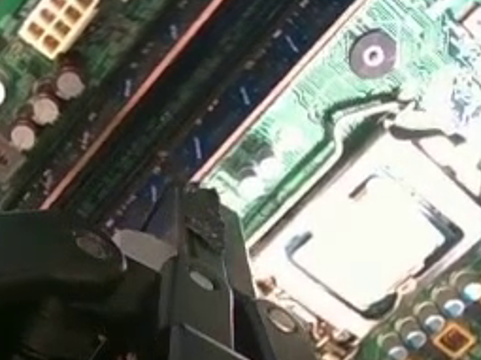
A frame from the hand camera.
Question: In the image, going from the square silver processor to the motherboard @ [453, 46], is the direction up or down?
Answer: up

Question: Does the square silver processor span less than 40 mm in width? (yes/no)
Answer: No

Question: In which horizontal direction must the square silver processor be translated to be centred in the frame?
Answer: left

